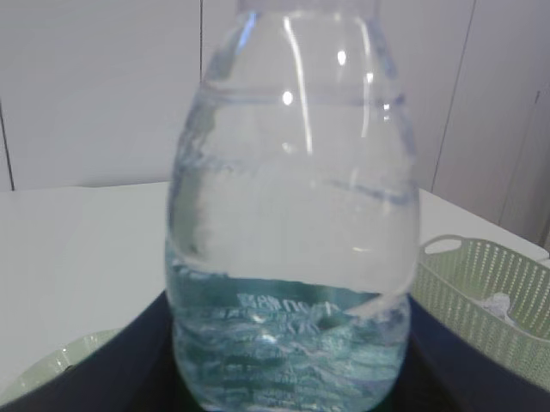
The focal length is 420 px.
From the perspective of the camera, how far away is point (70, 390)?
67 mm

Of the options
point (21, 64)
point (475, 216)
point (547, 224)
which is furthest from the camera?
point (547, 224)

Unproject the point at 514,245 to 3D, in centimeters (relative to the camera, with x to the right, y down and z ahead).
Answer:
(44.2, 9.8, 78.9)

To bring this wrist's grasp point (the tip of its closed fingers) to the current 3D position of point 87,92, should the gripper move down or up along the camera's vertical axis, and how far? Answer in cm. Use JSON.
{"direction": "up", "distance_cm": 23.9}

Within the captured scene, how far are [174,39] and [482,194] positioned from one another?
3.639ft

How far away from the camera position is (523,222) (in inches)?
62.10

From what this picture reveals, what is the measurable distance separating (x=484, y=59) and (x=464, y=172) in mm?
347

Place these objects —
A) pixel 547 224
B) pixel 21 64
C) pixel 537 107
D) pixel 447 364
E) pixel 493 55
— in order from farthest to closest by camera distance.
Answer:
1. pixel 547 224
2. pixel 537 107
3. pixel 493 55
4. pixel 21 64
5. pixel 447 364

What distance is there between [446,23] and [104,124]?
91.6 cm

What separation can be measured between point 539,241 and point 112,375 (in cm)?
190.3

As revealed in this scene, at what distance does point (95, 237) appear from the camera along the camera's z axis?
0.737 meters

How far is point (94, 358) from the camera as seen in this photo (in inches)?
3.07

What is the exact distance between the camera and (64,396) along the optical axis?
0.065m

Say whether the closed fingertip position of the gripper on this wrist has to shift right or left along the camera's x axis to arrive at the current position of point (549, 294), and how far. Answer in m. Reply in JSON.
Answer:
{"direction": "right", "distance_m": 0.342}

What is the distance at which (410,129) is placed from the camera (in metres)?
1.157

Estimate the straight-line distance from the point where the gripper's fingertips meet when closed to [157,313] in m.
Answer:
0.039

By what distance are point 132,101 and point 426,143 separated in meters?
0.842

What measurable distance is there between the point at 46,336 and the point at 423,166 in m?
1.103

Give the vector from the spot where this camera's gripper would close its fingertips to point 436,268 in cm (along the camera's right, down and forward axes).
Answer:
(22.3, 7.5, 47.4)

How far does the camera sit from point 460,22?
116.5 cm

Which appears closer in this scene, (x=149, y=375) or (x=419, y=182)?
(x=149, y=375)

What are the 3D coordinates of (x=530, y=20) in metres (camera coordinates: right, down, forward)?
(0.749, -0.505, 1.250)

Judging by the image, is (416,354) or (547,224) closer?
(416,354)

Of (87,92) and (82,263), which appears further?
(87,92)

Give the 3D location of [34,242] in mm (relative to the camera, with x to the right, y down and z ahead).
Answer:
(-401, 84, 712)

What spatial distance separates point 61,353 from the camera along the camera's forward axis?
0.419 meters

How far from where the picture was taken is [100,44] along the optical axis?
33.97 inches
